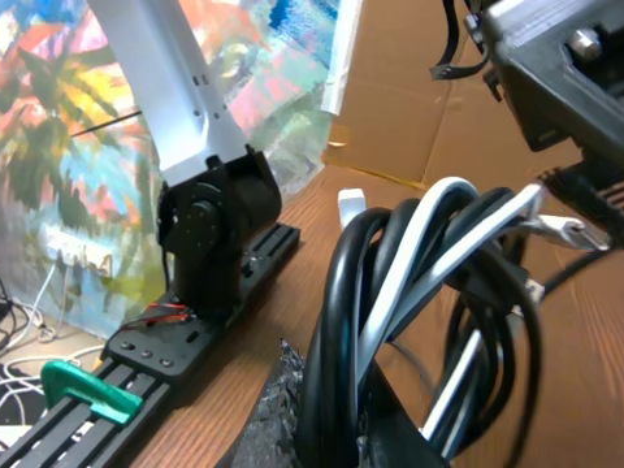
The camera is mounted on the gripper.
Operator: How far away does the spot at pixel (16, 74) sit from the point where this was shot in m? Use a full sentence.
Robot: In camera coordinates, the spot at pixel (16, 74) has a depth of 1.106 m.
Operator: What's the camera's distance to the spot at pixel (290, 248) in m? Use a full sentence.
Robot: The spot at pixel (290, 248) sits 0.554 m from the camera.
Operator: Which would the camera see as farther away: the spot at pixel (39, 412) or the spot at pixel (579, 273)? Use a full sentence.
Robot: Of the two, the spot at pixel (39, 412) and the spot at pixel (579, 273), the farther is the spot at pixel (39, 412).
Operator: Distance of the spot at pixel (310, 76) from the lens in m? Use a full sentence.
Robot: Along the camera's viewing axis, the spot at pixel (310, 76) is 0.871 m out.
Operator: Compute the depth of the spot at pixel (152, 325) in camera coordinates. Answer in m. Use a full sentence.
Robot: The spot at pixel (152, 325) has a depth from the camera of 0.365 m.
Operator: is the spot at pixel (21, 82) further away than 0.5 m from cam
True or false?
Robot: True
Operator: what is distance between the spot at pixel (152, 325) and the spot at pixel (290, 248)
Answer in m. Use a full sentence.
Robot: The distance of the spot at pixel (152, 325) from the spot at pixel (290, 248) is about 0.226 m.
